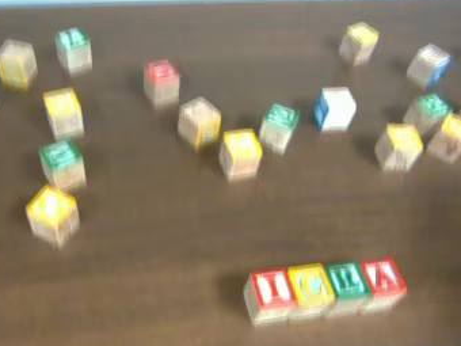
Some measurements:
### A person faces the camera. To push the green block seen at (x=282, y=114) toward the yellow-faced wooden block seen at (x=50, y=206), which way should they slide it, their right or left?
right

### If you cropped inward from the right edge of this photo, which would be cut off first, the green block seen at (x=282, y=114) or the yellow-faced wooden block seen at (x=50, y=206)?
the green block

